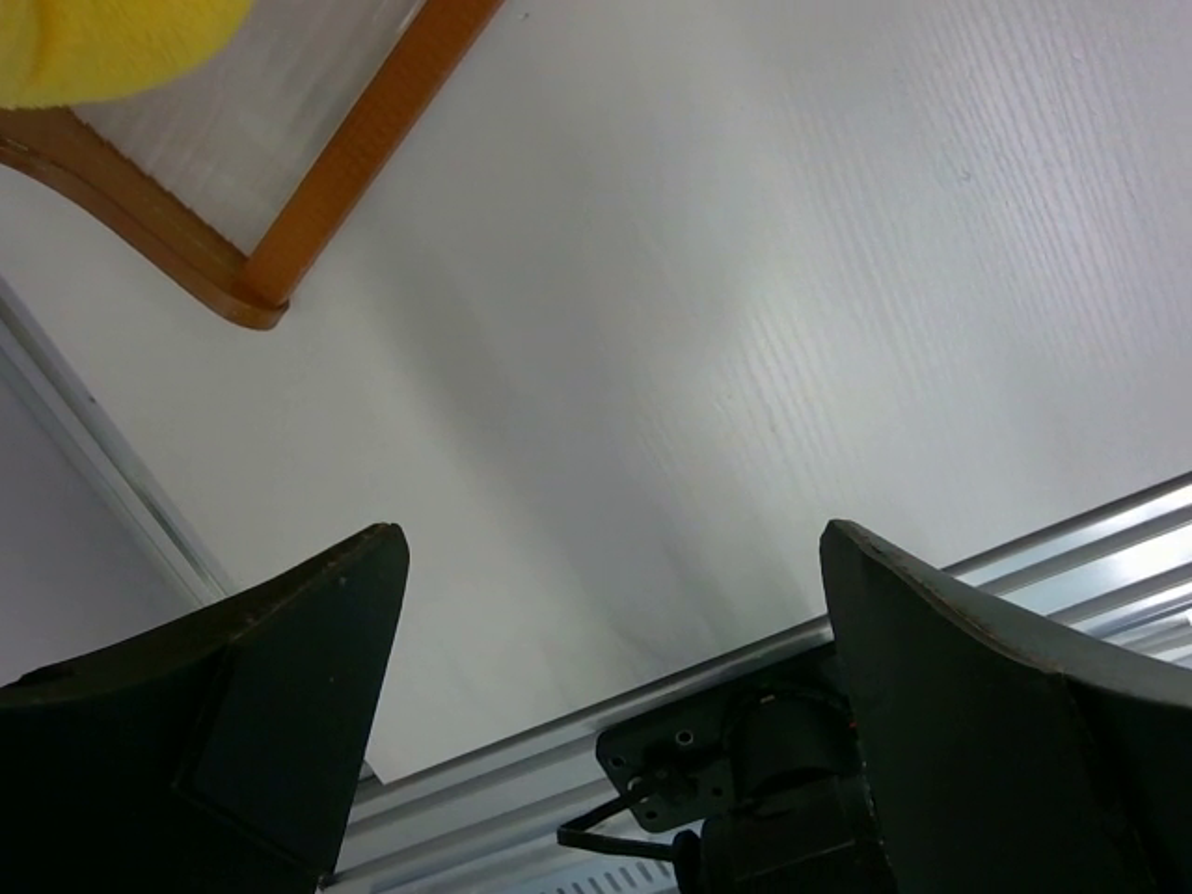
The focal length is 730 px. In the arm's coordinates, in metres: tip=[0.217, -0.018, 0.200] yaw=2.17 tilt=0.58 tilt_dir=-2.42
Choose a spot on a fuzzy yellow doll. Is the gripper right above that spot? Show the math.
Fuzzy yellow doll: at (67, 51)
Spot straight below the gripper: (647, 368)
Gap right in the picture: about -0.083 m
Gap up in the picture: about 0.089 m
Picture right, in the arm's axes = (cos(yaw), sin(yaw)) = (cos(2.17), sin(2.17)) = (-0.564, 0.826)
Picture up, in the arm's axes = (-sin(yaw), cos(yaw)) = (-0.826, -0.564)
Move = gap right * picture right + gap up * picture up = -0.083 * (-0.564, 0.826) + 0.089 * (-0.826, -0.564) = (-0.027, -0.119) m
Goal = tip + move = (0.217, -0.018) + (-0.027, -0.119) = (0.190, -0.137) m
Distance to move = sqrt((-0.027)^2 + (-0.119)^2) = 0.122 m
Lined up (within 0.02 m)? 0.122 >= 0.02, so no
